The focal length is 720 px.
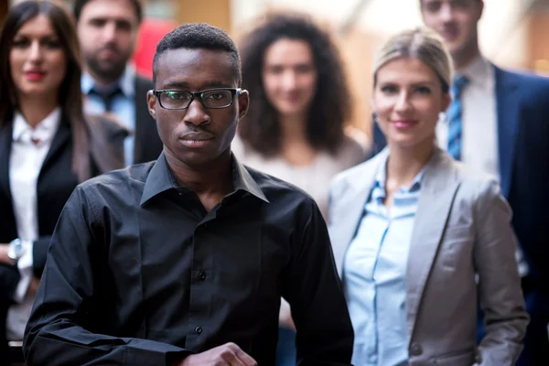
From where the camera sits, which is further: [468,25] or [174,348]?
[468,25]

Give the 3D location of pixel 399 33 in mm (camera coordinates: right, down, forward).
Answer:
(391, -468, 2258)

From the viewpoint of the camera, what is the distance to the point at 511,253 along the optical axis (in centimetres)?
210

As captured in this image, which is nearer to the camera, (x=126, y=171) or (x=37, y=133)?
(x=126, y=171)

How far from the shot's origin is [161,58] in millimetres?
1574

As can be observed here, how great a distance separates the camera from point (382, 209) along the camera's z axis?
2.22 meters

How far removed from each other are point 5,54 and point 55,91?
0.65ft

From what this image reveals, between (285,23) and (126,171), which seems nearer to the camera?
(126,171)

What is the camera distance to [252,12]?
236 inches

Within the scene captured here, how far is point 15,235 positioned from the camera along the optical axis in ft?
7.50

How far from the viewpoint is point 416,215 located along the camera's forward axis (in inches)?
83.7

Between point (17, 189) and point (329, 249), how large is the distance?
113 centimetres

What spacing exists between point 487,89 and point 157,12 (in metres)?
4.10

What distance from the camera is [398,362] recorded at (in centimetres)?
204

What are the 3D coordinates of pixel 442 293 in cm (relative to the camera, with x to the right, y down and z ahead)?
(48, 31, 205)

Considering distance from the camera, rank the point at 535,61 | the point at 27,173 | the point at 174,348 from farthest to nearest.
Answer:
the point at 535,61 > the point at 27,173 > the point at 174,348

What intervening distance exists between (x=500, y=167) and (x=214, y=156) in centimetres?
146

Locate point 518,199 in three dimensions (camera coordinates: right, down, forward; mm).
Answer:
(897, 62, 2654)

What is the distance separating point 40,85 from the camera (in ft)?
7.82

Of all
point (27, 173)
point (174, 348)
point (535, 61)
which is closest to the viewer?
point (174, 348)

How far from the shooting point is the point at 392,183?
2.28 meters

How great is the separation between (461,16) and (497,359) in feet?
4.29

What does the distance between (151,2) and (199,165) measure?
4.97 meters
